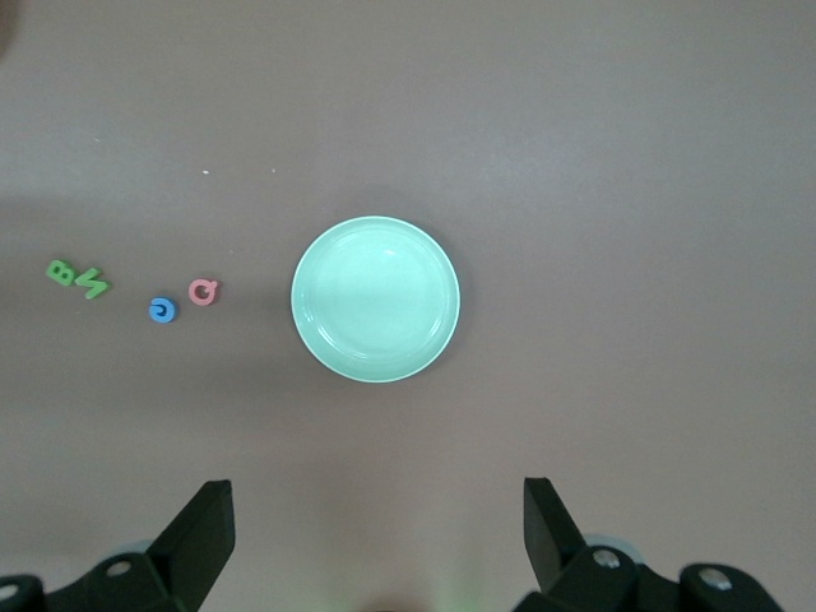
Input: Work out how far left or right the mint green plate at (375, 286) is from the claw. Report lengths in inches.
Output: left 1.1in
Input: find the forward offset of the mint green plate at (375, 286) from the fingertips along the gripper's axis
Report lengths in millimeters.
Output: 441mm
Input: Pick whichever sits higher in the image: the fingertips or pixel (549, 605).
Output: the fingertips
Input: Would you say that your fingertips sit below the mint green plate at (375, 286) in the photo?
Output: yes
